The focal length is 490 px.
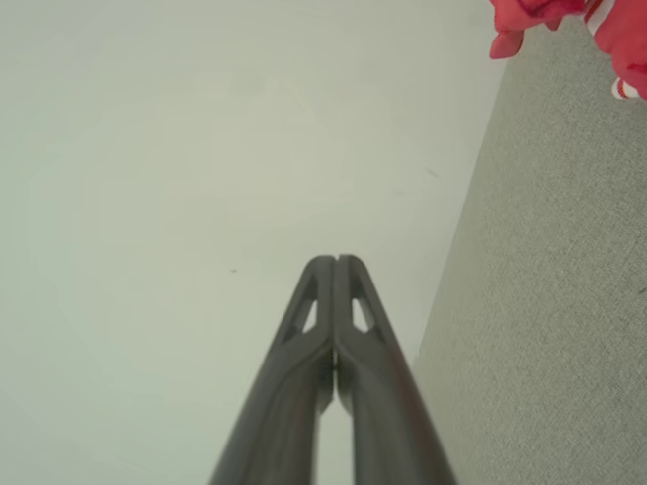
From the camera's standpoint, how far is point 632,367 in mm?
195

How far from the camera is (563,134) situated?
0.912 ft

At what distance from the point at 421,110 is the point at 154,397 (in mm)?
563

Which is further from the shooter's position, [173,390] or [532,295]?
[173,390]

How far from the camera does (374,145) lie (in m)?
0.577

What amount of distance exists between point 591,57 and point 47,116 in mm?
564

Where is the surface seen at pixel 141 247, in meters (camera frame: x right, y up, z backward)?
(-0.235, -0.006, -0.643)

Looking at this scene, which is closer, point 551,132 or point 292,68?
point 551,132

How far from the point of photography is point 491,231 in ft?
1.273

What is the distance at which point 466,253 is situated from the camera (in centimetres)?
45.4

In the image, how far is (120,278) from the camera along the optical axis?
66.2cm

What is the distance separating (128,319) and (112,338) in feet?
0.136

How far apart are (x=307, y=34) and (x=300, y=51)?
0.77 inches

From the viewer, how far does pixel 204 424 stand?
768mm

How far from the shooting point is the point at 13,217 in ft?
2.062

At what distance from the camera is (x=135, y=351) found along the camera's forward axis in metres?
0.708

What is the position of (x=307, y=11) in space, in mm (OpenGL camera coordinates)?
(-17, 245, -520)

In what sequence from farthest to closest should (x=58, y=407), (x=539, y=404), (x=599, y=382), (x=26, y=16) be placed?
(x=58, y=407) → (x=26, y=16) → (x=539, y=404) → (x=599, y=382)

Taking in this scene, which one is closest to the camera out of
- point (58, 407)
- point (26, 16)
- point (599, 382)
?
point (599, 382)

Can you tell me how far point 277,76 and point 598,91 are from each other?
0.377 meters

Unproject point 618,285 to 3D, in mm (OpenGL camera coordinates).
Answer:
(132, -19, -208)

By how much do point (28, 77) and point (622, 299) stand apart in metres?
0.617
